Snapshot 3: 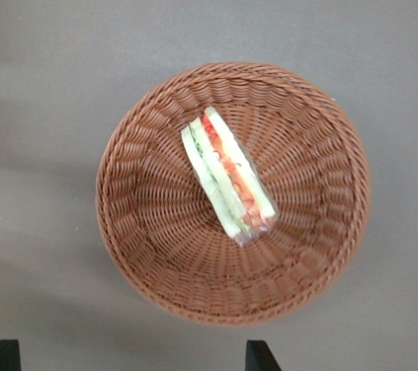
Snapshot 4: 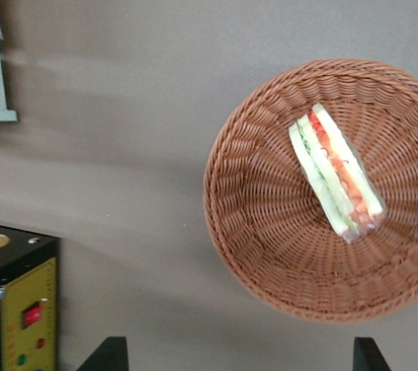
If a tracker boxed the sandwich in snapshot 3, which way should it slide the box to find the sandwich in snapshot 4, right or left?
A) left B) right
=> B
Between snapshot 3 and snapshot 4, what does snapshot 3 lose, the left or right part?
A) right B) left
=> B
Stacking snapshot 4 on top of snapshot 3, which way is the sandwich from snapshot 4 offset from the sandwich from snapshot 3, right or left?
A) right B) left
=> A
